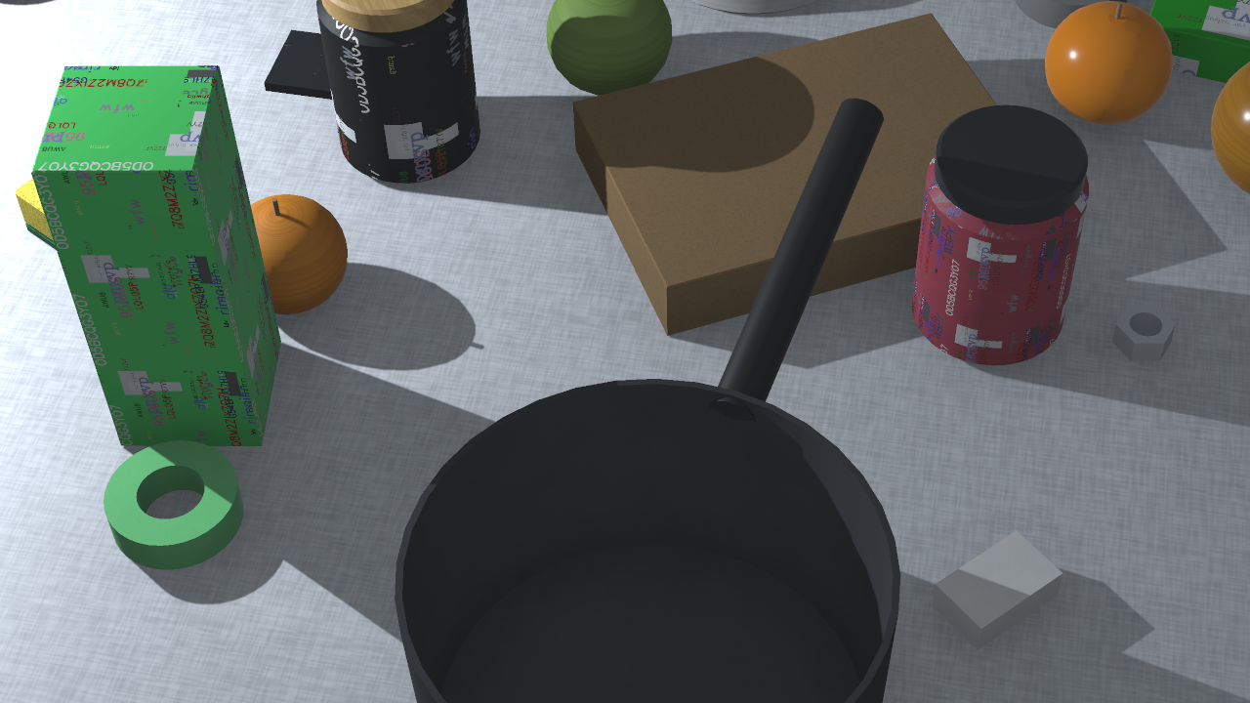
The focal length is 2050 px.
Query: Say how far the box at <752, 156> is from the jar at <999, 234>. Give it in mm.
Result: 173 mm or so.
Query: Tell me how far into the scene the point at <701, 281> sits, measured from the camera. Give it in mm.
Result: Maybe 1026 mm.
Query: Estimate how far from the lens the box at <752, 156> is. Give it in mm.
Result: I'd say 1083 mm.
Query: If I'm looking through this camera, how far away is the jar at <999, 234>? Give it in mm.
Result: Depth: 956 mm.
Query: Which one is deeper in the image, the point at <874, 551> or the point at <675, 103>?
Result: Probably the point at <675, 103>.
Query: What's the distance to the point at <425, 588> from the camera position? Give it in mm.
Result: It's roughly 858 mm from the lens.
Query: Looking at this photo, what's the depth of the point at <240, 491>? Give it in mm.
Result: Close to 988 mm.
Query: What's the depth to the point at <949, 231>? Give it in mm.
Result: 971 mm from the camera.
